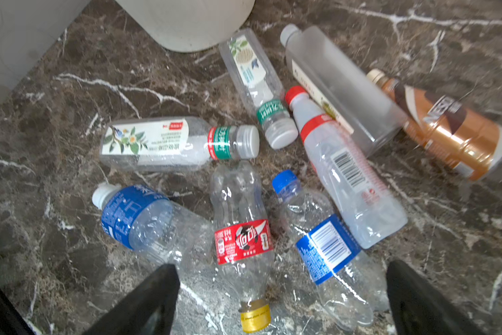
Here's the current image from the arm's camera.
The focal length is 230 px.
Operator: Does the left half of the photo contain less or more of the brown bottle at pixel (464,139) than the right half?
Robot: less
Operator: Is it true or false that the red label at pixel (243,241) lies on the side of the brown bottle at pixel (464,139) opposite the right?
Robot: true
